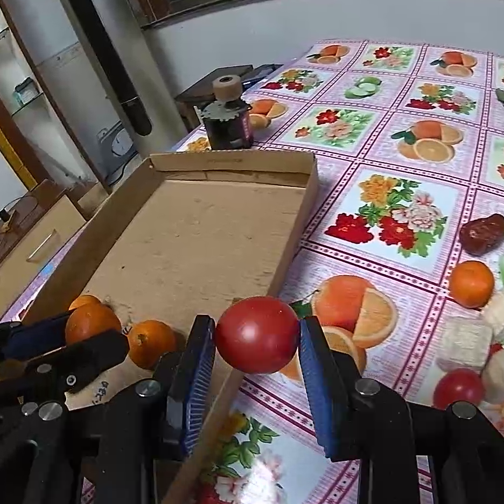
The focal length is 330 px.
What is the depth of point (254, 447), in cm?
17.3
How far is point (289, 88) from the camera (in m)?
0.497
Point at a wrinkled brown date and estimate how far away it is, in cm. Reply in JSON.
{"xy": [480, 235], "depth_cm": 20.0}
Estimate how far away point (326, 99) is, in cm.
44.7
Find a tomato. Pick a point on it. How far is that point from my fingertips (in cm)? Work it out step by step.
Where the fingertips would meet: pixel (256, 331), depth ~ 12.9 cm
Tomato: pixel (259, 329), depth ~ 10.7 cm
Forward = object depth - fingertip depth = 10.7 - 12.9 = -2.2 cm
Right of the fingertips ~ 0.1 cm
Down from the fingertips ~ -0.7 cm
Total distance = sqrt(forward**2 + right**2 + down**2) = sqrt((-2.2)**2 + 0.1**2 + (-0.7)**2) = 2.3 cm
